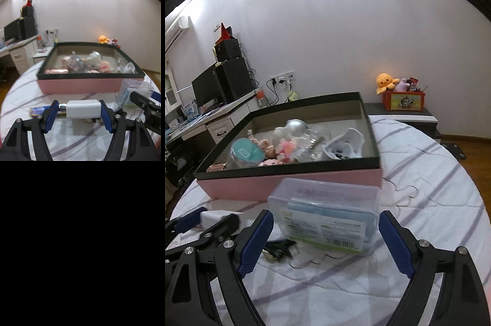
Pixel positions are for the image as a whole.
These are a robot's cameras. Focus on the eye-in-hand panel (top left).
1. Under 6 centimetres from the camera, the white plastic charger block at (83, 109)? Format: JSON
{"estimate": false}
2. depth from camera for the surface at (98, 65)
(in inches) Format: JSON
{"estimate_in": 7.9}
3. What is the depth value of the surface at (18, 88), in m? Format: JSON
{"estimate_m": 0.163}
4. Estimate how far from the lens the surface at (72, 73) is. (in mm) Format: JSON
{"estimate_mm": 137}
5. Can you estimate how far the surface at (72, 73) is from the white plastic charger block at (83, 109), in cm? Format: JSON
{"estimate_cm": 6.9}
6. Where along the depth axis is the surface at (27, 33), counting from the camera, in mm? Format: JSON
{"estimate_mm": 739}
